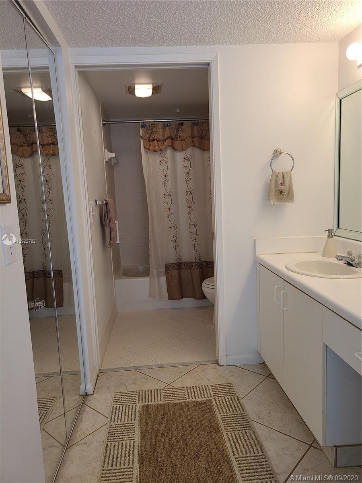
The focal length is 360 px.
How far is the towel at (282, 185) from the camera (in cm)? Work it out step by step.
Edges: (281, 171), (281, 203)
True size ≈ 20.8 cm
Size in pixels = 203 − 171 = 32 px
Depth = focal length × true size / size in pixels = 360 × 20.8 / 32 = 234.0 cm
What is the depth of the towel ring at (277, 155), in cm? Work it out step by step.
Edges: (270, 161), (294, 161)
True size ≈ 16.1 cm
Size in pixels = 294 − 270 = 24 px
Depth = focal length × true size / size in pixels = 360 × 16.1 / 24 = 241.5 cm
